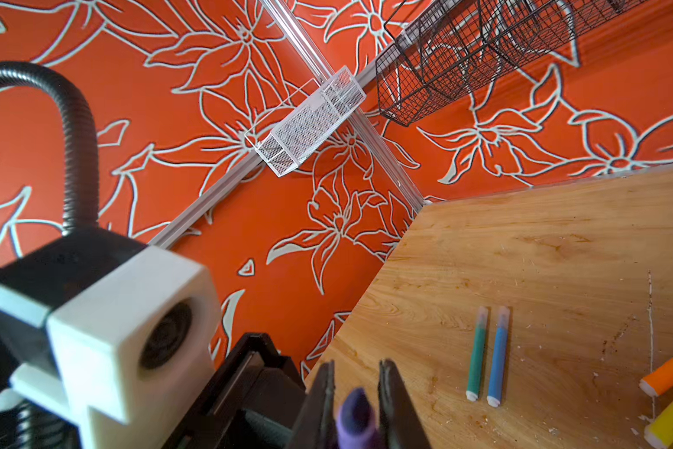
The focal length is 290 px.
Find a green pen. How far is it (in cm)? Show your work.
Location: (476, 354)
Opposite edges: (471, 401), (484, 307)
Apparent span = sqrt((484 - 471)^2 + (401 - 307)^2) = 95 px
True span: about 13.4 cm
Depth = focal length * true span / apparent span = 290 * 13.4 / 95 = 40.9 cm
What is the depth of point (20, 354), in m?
0.080
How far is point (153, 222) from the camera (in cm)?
59.3
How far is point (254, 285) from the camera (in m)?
0.682
